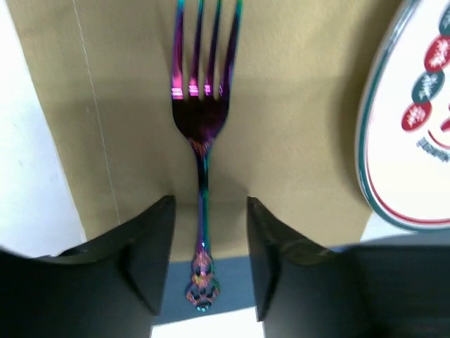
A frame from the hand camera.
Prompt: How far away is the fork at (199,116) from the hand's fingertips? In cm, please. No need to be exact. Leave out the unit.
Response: 5

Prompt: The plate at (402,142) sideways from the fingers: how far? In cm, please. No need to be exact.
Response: right: 11

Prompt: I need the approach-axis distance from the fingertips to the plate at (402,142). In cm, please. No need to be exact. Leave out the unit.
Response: 3

